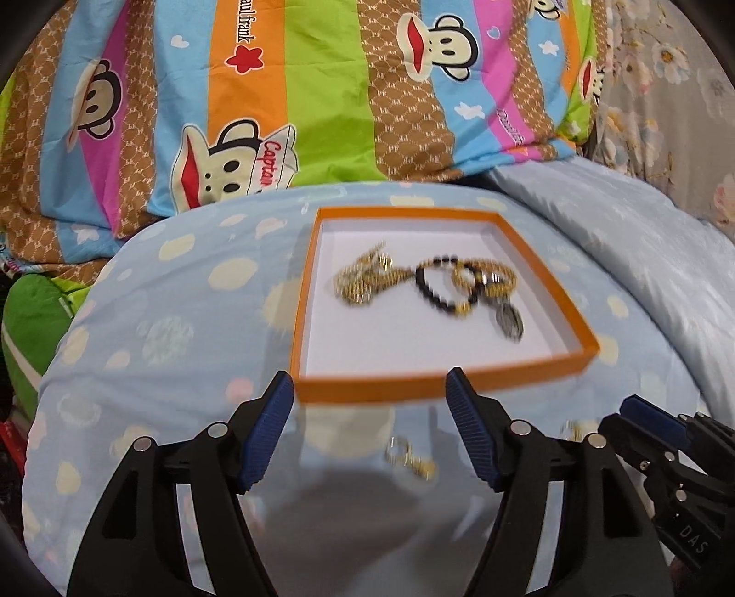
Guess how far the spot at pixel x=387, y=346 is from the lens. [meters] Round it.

approx. 0.19 m

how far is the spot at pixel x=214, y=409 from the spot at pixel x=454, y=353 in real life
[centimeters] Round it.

approx. 16 cm

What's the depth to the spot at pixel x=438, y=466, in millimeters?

approx. 129 mm

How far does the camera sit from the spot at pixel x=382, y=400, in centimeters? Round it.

approx. 15 cm

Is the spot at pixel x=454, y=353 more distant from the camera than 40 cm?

no

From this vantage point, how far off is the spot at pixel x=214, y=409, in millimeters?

approx. 149 mm

